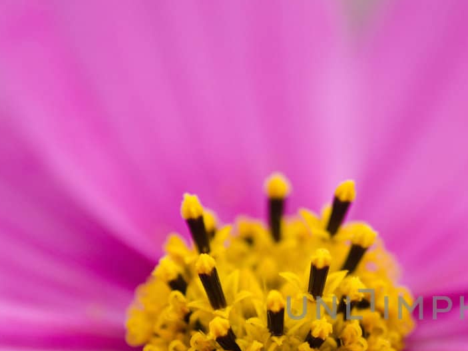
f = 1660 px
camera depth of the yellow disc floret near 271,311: 8.4 cm
